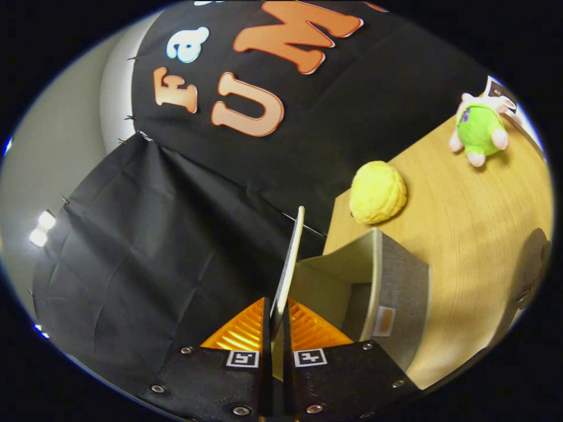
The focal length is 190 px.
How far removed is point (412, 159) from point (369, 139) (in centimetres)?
33.9

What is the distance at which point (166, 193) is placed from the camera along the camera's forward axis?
35.26 inches

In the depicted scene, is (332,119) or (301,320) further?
(332,119)

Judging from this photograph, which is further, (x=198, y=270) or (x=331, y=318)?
(x=198, y=270)

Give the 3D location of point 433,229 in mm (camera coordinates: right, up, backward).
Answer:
(264, -33, -255)

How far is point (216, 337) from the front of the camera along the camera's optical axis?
80 millimetres

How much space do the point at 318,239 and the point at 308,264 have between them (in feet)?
2.485

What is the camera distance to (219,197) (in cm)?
100.3

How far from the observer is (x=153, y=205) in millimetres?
851

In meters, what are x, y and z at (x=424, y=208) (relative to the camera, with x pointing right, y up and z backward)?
(0.275, 0.009, -0.294)

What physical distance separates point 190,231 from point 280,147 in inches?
24.92

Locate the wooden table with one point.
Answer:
[475,235]

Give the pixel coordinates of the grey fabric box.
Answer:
[403, 287]

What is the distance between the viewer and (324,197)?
1.049 metres

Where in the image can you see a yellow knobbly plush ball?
(378, 193)

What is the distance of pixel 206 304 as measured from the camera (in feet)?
2.365

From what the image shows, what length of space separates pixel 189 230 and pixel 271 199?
0.534 metres

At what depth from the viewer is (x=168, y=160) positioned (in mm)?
1001

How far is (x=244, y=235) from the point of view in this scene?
3.143 feet

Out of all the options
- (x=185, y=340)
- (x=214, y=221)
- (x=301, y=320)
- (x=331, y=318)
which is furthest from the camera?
(x=214, y=221)
